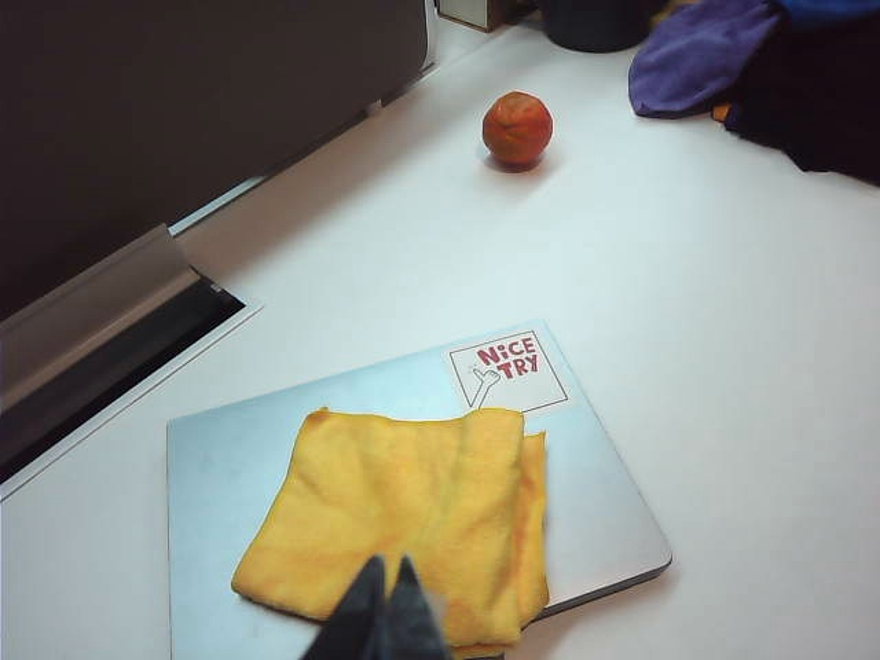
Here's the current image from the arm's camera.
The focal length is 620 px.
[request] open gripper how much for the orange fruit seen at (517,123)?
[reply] I'd say 7 cm.
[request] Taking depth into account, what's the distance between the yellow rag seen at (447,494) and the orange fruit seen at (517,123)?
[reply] Best guess: 43 cm.
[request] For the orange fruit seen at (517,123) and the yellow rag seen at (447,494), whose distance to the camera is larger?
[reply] The orange fruit, by depth.
